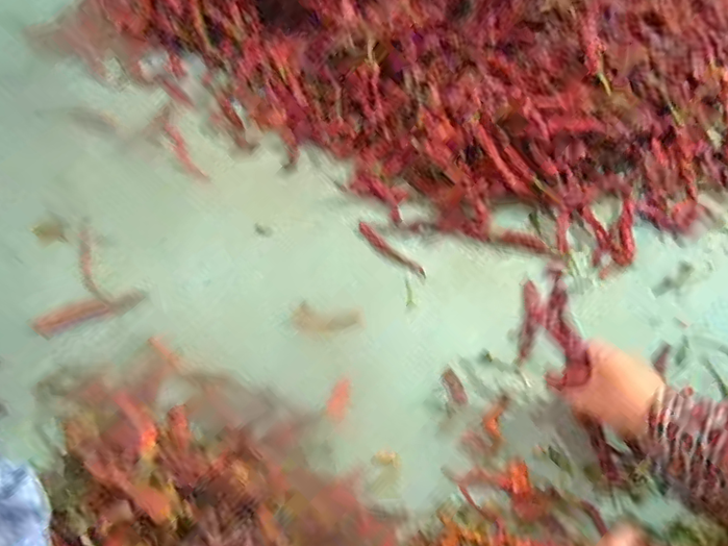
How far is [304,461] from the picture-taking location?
50.7 centimetres

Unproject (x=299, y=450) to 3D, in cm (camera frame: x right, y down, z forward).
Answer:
(-5.5, 15.3, 51.3)

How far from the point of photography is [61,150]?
2.434ft

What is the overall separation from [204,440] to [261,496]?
0.071 metres

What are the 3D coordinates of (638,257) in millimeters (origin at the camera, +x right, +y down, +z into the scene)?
(296, -16, 610)

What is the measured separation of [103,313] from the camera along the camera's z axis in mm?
616

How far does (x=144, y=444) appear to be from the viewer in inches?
19.19

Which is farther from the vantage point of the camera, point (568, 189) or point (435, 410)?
point (568, 189)

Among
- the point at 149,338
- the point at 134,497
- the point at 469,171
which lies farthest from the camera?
the point at 469,171

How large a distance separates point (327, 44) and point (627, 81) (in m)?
0.370

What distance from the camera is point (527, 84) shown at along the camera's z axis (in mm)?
672

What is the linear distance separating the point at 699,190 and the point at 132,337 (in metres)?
0.633

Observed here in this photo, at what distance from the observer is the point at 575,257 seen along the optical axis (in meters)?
0.620

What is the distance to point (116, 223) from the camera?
68.1 cm

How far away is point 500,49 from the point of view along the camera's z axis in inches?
27.18

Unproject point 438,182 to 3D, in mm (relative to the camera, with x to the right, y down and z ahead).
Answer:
(86, -103, 667)

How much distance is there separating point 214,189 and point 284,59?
0.212 metres

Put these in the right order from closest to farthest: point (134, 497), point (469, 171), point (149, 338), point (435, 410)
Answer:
point (134, 497) → point (435, 410) → point (149, 338) → point (469, 171)

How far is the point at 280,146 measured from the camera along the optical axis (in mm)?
731

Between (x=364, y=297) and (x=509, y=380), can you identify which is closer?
(x=509, y=380)

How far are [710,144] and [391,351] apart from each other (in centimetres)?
45.5

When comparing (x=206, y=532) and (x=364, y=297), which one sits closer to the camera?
(x=206, y=532)

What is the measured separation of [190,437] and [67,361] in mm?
165
